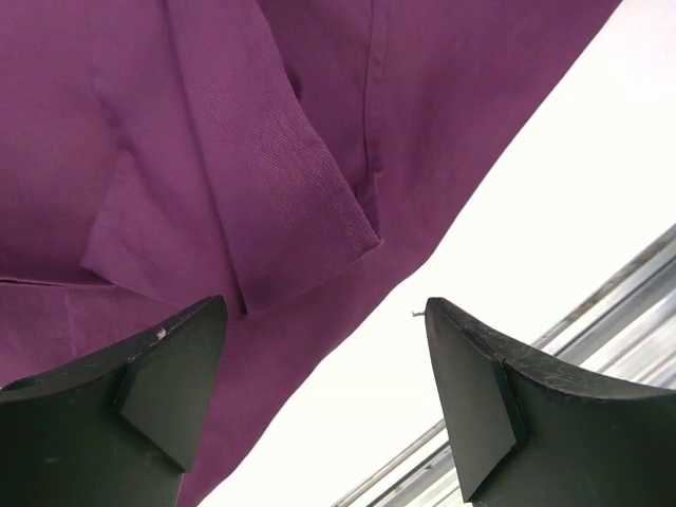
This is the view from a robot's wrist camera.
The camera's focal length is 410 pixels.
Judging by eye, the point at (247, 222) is 6.7 inches from the camera.
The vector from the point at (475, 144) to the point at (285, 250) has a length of 4.9 inches.
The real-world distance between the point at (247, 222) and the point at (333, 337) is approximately 3.1 inches.
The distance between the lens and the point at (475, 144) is 8.8 inches.
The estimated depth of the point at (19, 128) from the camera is 6.8 inches.
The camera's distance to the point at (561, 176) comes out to 9.6 inches.
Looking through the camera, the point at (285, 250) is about 6.8 inches away.
